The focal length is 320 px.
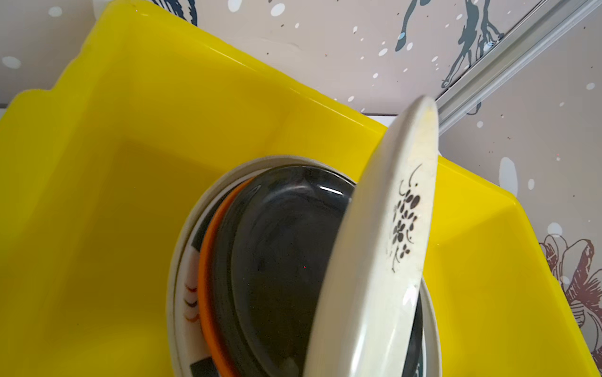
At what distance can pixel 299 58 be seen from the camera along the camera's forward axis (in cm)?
32.1

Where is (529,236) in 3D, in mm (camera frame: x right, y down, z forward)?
(210, 41, 287)

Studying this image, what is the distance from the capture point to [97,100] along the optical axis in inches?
5.69

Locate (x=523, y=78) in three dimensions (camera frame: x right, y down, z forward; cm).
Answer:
(32.8, -15.1, 46.3)

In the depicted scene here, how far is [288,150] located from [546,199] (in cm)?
42.9

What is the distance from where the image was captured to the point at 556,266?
17.95 inches

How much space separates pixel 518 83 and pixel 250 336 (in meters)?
0.516

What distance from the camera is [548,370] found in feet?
0.805

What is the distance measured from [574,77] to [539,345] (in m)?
0.348

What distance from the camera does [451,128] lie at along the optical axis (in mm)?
553

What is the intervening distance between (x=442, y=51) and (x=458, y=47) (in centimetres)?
2.5

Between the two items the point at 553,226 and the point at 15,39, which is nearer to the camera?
the point at 15,39

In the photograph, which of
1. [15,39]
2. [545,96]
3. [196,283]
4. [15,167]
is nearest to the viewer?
[15,167]

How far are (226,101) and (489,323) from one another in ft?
0.972

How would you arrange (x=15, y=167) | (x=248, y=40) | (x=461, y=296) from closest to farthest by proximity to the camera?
(x=15, y=167), (x=248, y=40), (x=461, y=296)

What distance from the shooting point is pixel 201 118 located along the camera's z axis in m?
0.212

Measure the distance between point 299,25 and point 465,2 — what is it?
0.210 meters

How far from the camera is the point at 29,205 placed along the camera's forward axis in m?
0.103

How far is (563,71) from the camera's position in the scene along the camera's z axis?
426mm

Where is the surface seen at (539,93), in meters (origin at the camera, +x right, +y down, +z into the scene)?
(0.342, -0.126, 0.449)

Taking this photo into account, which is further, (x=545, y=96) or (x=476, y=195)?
(x=545, y=96)

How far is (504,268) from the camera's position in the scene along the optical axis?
296mm
